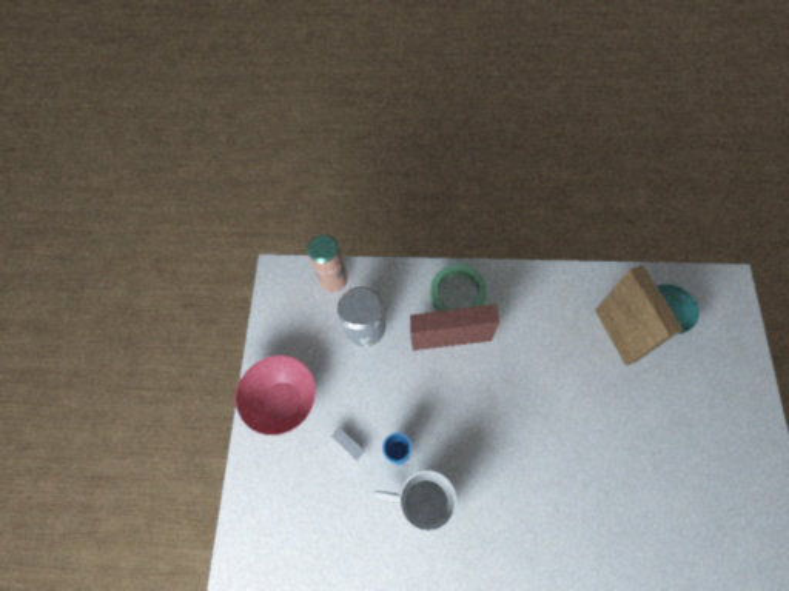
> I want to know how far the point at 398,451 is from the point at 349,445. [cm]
8 cm
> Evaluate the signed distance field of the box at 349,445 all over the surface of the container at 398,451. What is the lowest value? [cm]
3 cm
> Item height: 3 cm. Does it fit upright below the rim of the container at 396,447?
yes
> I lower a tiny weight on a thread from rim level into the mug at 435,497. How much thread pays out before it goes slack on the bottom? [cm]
9 cm
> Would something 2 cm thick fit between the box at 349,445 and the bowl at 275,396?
yes
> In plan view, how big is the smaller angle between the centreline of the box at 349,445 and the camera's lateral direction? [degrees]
42 degrees
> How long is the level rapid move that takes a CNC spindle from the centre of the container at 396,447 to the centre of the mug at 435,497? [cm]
9 cm
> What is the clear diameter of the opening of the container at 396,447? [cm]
4 cm
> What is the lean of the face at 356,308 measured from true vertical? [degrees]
90 degrees
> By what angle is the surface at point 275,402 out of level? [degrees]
0 degrees
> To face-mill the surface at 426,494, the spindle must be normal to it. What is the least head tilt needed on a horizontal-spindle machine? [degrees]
90 degrees
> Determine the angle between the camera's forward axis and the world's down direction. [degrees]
22 degrees
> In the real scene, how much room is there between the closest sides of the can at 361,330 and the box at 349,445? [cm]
14 cm
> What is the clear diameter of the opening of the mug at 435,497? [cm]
8 cm
